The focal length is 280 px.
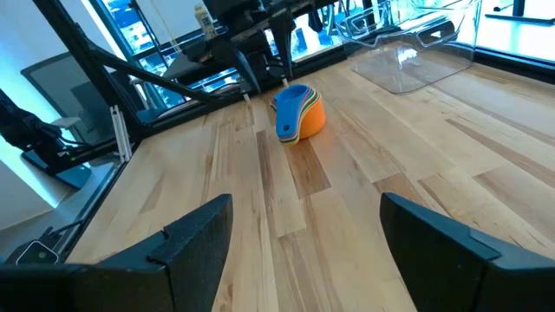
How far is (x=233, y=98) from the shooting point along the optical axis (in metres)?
0.746

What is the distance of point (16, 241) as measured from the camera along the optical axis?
2.552 metres

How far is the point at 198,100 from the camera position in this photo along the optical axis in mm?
731

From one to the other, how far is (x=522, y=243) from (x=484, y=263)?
0.226m

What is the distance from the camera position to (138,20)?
3311 millimetres

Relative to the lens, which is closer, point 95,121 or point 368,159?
point 368,159

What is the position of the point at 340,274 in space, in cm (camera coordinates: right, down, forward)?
(5.2, 10.6, 25.4)

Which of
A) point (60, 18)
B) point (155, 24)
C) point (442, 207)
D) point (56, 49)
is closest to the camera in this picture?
point (442, 207)

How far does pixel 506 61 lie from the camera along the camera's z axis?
17.06 inches

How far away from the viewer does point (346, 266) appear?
0.847ft

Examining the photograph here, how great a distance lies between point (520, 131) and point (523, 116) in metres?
0.032

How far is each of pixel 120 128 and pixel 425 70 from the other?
2.269ft

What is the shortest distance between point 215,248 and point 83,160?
88.5 centimetres

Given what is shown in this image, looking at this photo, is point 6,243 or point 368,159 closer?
point 368,159

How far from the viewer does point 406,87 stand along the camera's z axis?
0.480m

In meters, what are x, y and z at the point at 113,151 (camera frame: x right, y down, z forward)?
(-0.469, -0.016, 0.769)

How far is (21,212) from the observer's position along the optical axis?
8.768 feet

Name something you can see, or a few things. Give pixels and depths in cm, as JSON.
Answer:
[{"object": "basket", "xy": [416, 52], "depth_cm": 45.6}]
